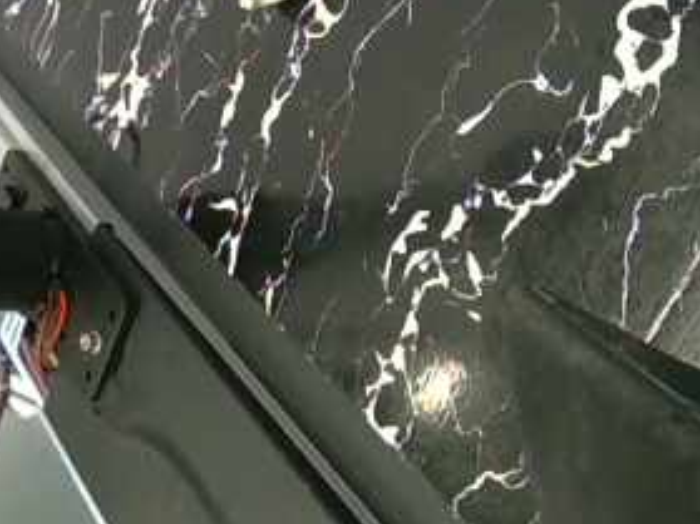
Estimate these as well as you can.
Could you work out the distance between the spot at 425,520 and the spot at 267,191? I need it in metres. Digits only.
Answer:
0.162
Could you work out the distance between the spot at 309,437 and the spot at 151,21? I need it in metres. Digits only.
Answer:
0.253
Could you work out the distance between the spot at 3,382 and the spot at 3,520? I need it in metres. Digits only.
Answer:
0.087
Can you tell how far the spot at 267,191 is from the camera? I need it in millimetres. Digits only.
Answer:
457
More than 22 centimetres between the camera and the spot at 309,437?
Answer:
yes
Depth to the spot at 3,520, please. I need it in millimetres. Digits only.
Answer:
620
